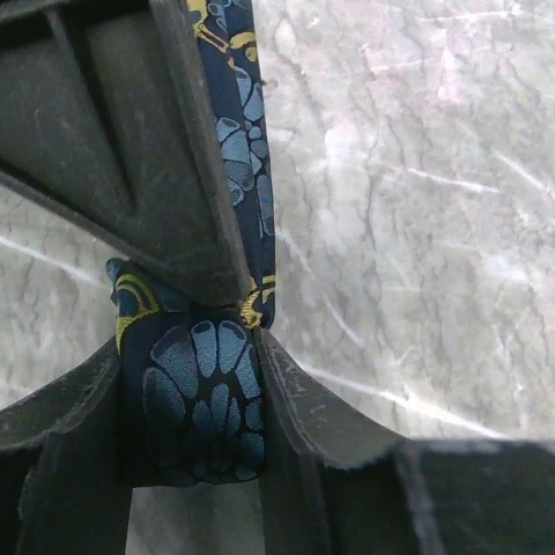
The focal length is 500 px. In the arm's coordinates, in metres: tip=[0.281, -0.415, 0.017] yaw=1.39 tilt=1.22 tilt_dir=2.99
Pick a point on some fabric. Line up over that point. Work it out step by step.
Fabric: pixel (191, 384)
Going straight down, the gripper lands at: (201, 339)
Gap right in the image ≈ 0.001 m
Gap up in the image ≈ -0.017 m
Image right, in the arm's axes = (cos(yaw), sin(yaw)) = (cos(1.39), sin(1.39)) = (0.180, 0.984)
Image up, in the arm's axes = (-sin(yaw), cos(yaw)) = (-0.984, 0.180)
Move = gap right · image right + gap up · image up = 0.001 · (0.180, 0.984) + (-0.017) · (-0.984, 0.180) = (0.017, -0.002) m
Goal = tip + move = (0.281, -0.415) + (0.017, -0.002) = (0.298, -0.417) m
Distance to move = √(0.017² + (-0.002)²) = 0.017 m
Lined up before moving (within 0.02 m)? 0.017 < 0.02, so yes
